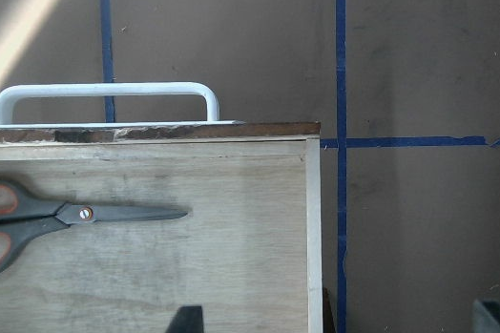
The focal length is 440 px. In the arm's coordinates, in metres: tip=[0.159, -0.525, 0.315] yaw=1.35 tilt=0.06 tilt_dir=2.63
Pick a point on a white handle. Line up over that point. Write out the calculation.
White handle: at (7, 99)
Spot straight below the gripper: (317, 223)
Gap right in the picture ≈ -0.226 m
Gap up in the picture ≈ 0.093 m
Picture right, in the arm's axes = (cos(yaw), sin(yaw)) = (cos(1.35), sin(1.35)) = (0.219, 0.976)
Picture up, in the arm's axes = (-sin(yaw), cos(yaw)) = (-0.976, 0.219)
Move = gap right · picture right + gap up · picture up = -0.226 · (0.219, 0.976) + 0.093 · (-0.976, 0.219) = (-0.140, -0.200) m
Goal = tip + move = (0.159, -0.525) + (-0.140, -0.200) = (0.019, -0.725) m
Distance to move = √((-0.140)² + (-0.200)²) = 0.244 m
Already lined up (within 0.02 m)? 0.244 ≥ 0.02, so no
